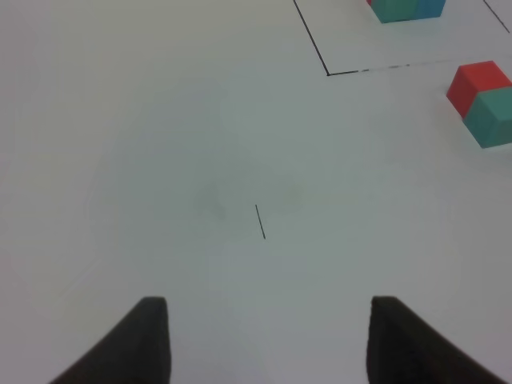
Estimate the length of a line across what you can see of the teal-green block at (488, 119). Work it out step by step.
Physical size ≈ 5.3 cm
Endpoints: (488, 91), (488, 146)
Size in pixels = 146 - 91 = 55 px
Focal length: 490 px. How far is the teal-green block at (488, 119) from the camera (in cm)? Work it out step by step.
Distance from the camera = focal length × physical size / size in pixels = 490 × 5.3 / 55 = 47.2 cm
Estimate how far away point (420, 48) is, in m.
0.562
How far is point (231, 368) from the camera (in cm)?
34.4
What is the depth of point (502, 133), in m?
0.461
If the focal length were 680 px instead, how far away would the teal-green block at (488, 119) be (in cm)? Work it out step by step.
Distance from the camera = focal length × physical size / size in pixels = 680 × 5.3 / 55 = 65.5 cm
